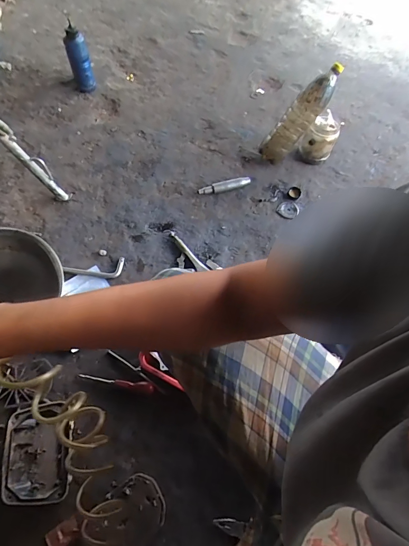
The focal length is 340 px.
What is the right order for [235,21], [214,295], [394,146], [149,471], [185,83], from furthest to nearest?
[235,21] → [185,83] → [394,146] → [149,471] → [214,295]

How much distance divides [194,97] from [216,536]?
53.50 inches

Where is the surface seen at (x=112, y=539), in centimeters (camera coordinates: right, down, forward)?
(-17.8, 51.7, 65.8)

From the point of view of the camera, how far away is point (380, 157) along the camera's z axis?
3.909 ft

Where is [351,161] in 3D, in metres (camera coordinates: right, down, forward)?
(0.505, -0.381, 1.163)

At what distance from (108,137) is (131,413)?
914 mm

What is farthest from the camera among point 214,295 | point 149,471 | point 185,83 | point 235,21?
point 235,21

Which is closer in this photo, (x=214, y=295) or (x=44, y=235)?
(x=214, y=295)

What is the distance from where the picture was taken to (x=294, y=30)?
1555 millimetres

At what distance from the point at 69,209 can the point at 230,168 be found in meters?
0.53

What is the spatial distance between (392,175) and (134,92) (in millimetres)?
1004

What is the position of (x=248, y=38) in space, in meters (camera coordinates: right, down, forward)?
(0.197, -1.057, 1.533)

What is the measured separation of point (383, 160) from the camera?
1.18 m

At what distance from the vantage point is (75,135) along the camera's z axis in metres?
1.19

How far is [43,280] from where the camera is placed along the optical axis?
92.1 centimetres

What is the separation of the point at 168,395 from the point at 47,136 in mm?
986

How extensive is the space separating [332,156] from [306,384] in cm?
94.7

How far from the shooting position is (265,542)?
386 millimetres

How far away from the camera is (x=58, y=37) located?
1498 millimetres

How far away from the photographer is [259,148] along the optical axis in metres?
1.14

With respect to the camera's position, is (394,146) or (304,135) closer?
(304,135)

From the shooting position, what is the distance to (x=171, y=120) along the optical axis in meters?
1.23

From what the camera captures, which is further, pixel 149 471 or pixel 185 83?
pixel 185 83
